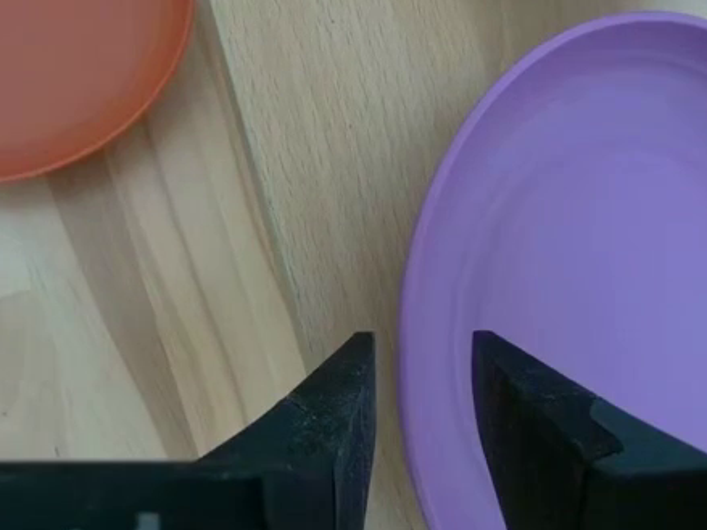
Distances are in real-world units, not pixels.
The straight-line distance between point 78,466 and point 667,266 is 18.3 cm.
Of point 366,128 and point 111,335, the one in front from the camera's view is point 366,128.
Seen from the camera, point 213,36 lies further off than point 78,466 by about 10.6 cm.
